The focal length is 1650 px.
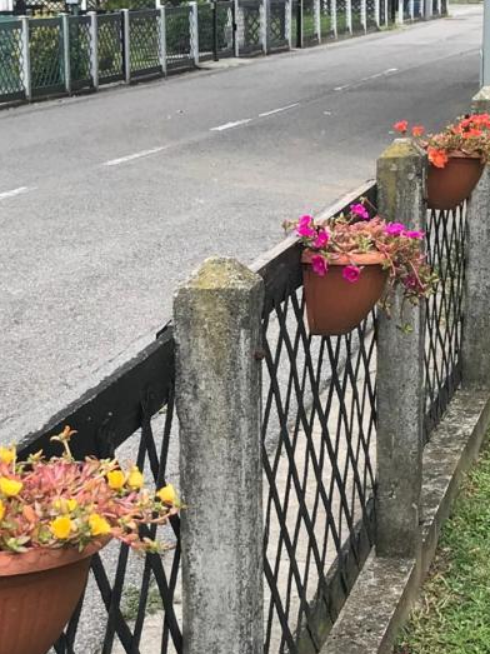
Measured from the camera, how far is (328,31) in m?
44.8

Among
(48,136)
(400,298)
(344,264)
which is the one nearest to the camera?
(344,264)

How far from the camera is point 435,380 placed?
607 centimetres

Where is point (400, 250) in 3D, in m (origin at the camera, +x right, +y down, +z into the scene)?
(0.40, -0.20, 4.28)

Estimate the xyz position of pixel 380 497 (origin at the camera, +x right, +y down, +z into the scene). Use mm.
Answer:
(394, 494, 4790)

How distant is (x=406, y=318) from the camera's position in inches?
186

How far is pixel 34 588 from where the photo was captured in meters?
1.84

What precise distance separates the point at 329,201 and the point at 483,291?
702cm

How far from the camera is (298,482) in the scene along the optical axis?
3678mm

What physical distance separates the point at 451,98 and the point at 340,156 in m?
6.52

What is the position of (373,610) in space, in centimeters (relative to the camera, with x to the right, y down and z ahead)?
(34, 74, 430)

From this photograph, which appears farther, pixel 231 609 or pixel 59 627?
pixel 231 609

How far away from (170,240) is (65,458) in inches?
393

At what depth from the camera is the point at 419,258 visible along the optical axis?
4383 millimetres

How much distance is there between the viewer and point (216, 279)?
268 cm

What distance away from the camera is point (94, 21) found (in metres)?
27.5

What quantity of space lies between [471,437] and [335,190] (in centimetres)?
869

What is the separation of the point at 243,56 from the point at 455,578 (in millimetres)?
31793

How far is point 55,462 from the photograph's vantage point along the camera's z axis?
2.08 meters

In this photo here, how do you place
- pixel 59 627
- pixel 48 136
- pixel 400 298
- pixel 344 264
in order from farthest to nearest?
pixel 48 136 → pixel 400 298 → pixel 344 264 → pixel 59 627

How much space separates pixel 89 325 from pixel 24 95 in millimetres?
16313

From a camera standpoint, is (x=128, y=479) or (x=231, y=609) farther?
(x=231, y=609)
